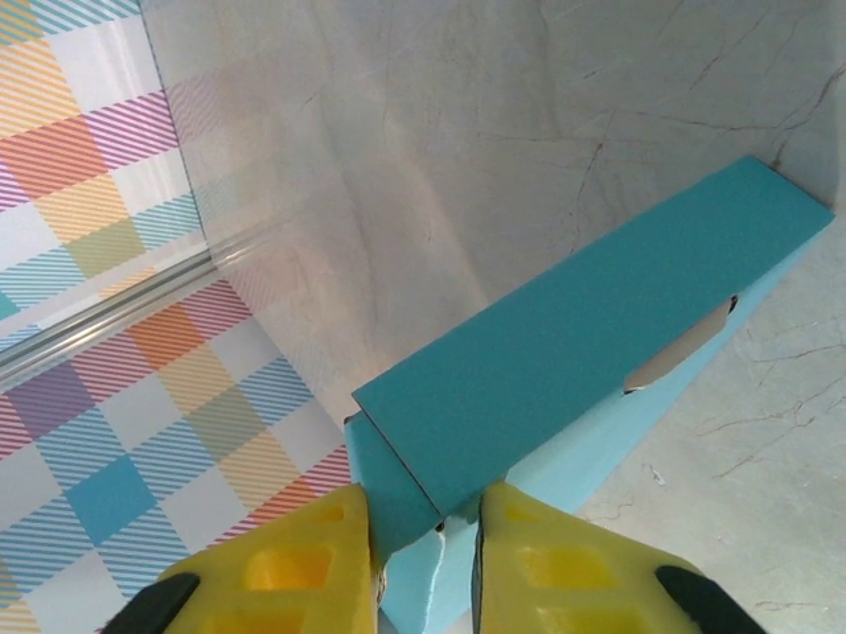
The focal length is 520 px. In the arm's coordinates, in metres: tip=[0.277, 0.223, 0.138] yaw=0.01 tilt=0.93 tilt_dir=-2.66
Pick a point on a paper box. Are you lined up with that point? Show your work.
Paper box: at (516, 396)
Going straight down, the gripper lands at: (425, 514)
Error right in the image ≈ -0.004 m
Error up in the image ≈ 0.008 m
Image right, in the arm's axes = (cos(yaw), sin(yaw)) = (cos(0.01), sin(0.01)) = (1.000, 0.010)
Image up, in the arm's axes = (-sin(yaw), cos(yaw)) = (-0.010, 1.000)
Move = error right * image right + error up * image up = -0.004 * (1.000, 0.010) + 0.008 * (-0.010, 1.000) = (-0.004, 0.008) m
Target = tip + move = (0.277, 0.223) + (-0.004, 0.008) = (0.273, 0.231) m
Length of the move = sqrt((-0.004)^2 + 0.008^2) = 0.009 m
Lined up (within 0.02 m)? 0.009 < 0.02, so yes
